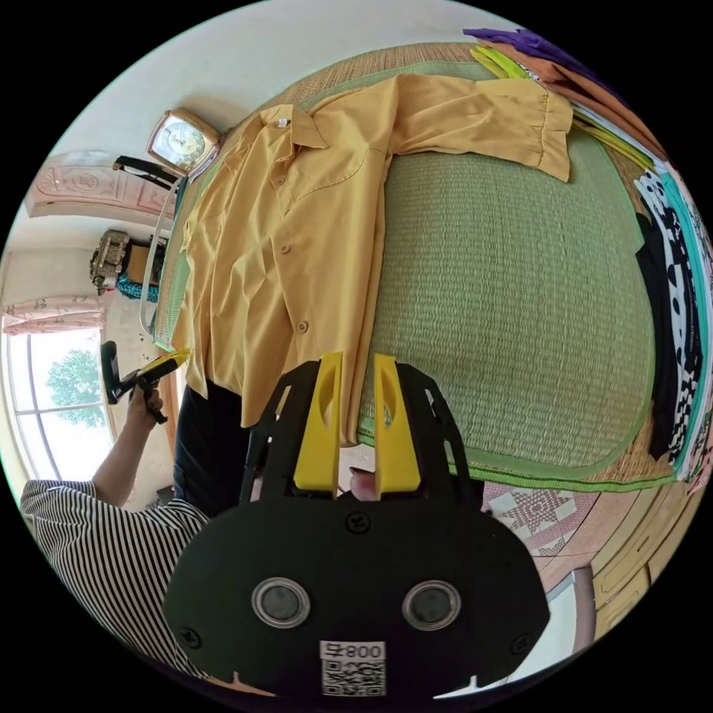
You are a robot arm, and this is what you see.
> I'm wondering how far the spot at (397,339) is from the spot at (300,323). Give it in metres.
about 0.110 meters
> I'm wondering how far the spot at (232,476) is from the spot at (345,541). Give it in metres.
about 0.436 meters
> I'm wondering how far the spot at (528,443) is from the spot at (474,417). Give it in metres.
about 0.052 meters
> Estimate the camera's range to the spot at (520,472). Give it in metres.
about 0.124 meters
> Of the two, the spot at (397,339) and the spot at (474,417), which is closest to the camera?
the spot at (474,417)
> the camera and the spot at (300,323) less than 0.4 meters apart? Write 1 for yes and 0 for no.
1
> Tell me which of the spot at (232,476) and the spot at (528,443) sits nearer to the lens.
the spot at (528,443)
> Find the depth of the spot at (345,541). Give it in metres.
about 0.040 meters
